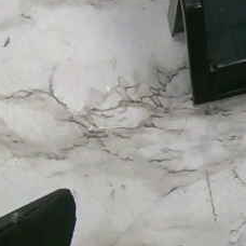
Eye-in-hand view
[request] Is the surface at 44,5 or is the surface at 46,228 the farther one from the camera?
[reply] surface at 44,5
[request] Which one is deeper in the image, the surface at 189,9 or the surface at 125,82?
[reply] surface at 125,82
[request] The surface at 44,5 is how far from the surface at 125,82? (Unit: centimetres) Leave out the unit.
[reply] 6.9
[request] is the camera less than 50 cm away from the surface at 186,110
Answer yes or no.
[reply] yes
[request] Would you say the surface at 153,18 lies more than 40 cm from where the camera is? Answer yes or no.
[reply] no
[request] Report the depth value at the surface at 97,131. (Unit: centimetres) Leave out the unit.
[reply] 30.0
[request] How far do you reckon the surface at 97,131 is from the surface at 153,18? (Unit: centimetres) Leave out the unit.
[reply] 8.0
